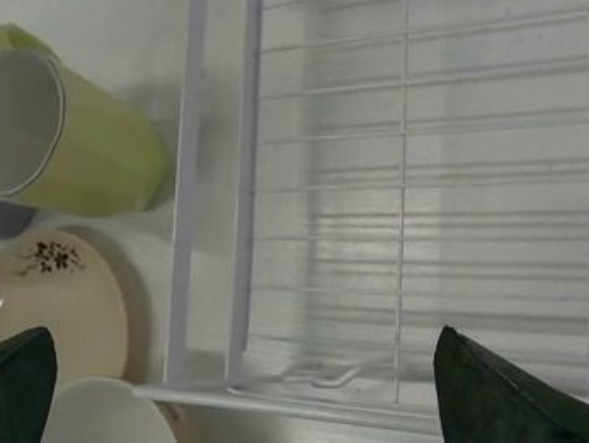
To get the mug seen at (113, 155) out of the picture by the shortest sideways route, do I slide it right or left? Left.
Viewed in portrait after an anticlockwise quarter-turn, does the mug lie toward the top or bottom? Bottom.
